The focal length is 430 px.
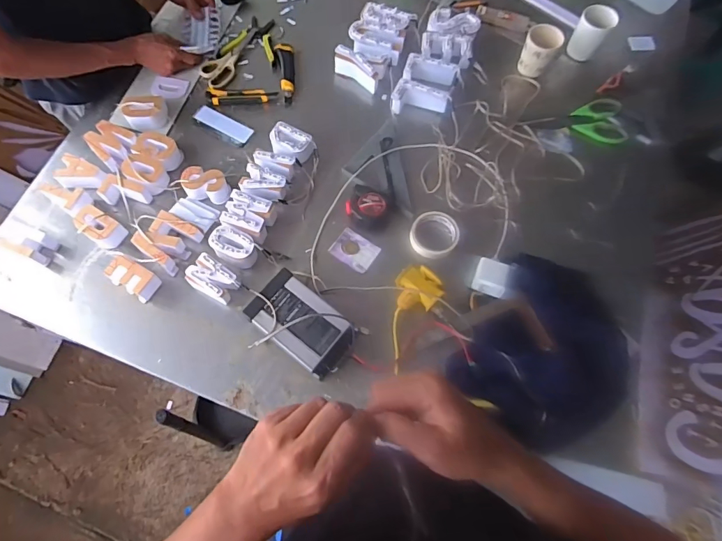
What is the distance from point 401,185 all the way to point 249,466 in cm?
69.0

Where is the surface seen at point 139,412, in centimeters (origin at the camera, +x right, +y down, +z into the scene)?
(-78.1, 49.9, 146.6)

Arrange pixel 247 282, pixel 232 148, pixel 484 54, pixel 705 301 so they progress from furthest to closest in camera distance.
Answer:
pixel 705 301 > pixel 484 54 > pixel 232 148 > pixel 247 282

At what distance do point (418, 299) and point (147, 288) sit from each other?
0.502m

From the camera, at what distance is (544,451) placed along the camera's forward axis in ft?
2.377

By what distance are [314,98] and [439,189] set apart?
0.367 m

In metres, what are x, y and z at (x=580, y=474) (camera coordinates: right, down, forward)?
(0.344, 0.322, 0.712)

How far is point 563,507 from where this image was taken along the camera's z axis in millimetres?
364

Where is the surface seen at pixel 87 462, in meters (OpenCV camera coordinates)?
(-0.970, 0.680, 1.457)

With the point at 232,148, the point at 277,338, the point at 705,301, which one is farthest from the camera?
the point at 705,301

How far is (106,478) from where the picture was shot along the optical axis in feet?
4.734

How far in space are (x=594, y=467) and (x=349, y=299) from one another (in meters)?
0.488

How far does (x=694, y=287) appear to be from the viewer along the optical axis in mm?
1492

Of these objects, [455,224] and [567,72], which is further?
[567,72]

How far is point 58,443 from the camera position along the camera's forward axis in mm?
1480

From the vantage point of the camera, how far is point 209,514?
1.058 ft

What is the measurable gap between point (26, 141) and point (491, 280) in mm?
1678

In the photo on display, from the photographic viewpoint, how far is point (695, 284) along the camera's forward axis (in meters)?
1.493

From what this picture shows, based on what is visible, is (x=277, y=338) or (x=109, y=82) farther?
(x=109, y=82)

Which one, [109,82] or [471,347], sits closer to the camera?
[471,347]

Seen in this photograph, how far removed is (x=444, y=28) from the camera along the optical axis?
3.410 feet

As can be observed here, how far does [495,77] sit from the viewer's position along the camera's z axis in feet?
3.539

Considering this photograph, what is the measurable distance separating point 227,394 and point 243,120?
590 mm
